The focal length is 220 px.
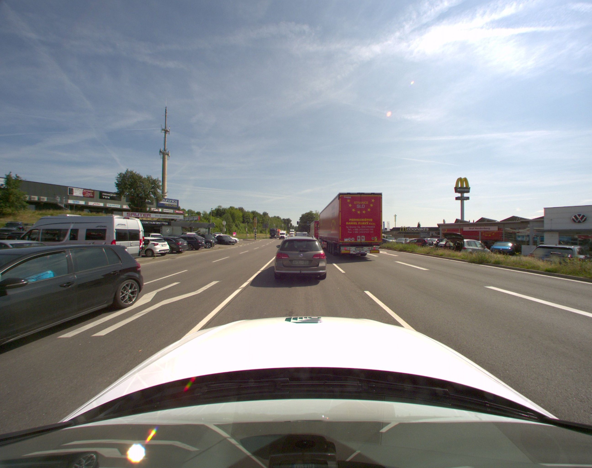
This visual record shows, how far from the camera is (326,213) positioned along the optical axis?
1926 cm

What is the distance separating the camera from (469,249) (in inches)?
605

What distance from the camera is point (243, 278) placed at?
7680mm

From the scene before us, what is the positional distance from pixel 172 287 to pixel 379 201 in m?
13.0

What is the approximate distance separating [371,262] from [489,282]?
545 centimetres

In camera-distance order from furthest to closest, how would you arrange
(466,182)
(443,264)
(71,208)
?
1. (71,208)
2. (466,182)
3. (443,264)

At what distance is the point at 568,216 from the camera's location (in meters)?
21.6

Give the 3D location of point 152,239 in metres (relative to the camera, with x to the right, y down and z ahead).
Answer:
(-11.13, 0.53, 16.67)

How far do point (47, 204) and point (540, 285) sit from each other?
85.7 metres

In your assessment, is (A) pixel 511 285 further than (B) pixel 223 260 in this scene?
No

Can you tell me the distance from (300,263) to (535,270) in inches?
361

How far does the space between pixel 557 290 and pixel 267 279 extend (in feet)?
26.2

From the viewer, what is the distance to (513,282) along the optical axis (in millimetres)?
6914

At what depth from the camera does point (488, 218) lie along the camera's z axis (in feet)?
94.3

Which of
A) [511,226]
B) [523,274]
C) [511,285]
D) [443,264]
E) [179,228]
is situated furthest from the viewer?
[179,228]

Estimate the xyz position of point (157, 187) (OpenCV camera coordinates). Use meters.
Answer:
(-37.14, -11.60, 57.75)

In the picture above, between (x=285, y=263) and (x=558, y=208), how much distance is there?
30503 millimetres

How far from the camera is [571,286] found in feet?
20.4

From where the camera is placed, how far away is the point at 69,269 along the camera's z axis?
4289 mm

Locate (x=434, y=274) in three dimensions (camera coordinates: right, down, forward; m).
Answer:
(5.03, 1.55, 8.32)

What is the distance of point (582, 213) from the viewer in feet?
68.3

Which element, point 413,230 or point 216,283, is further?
point 413,230
